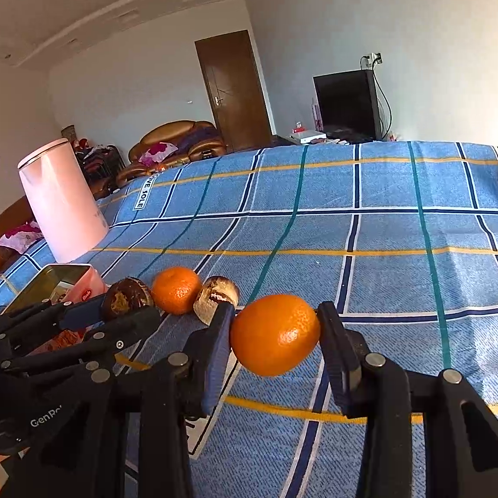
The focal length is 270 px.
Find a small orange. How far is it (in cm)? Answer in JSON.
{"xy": [274, 333], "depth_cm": 9.8}
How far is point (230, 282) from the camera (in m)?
0.21
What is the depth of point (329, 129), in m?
1.97
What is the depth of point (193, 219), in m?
0.39
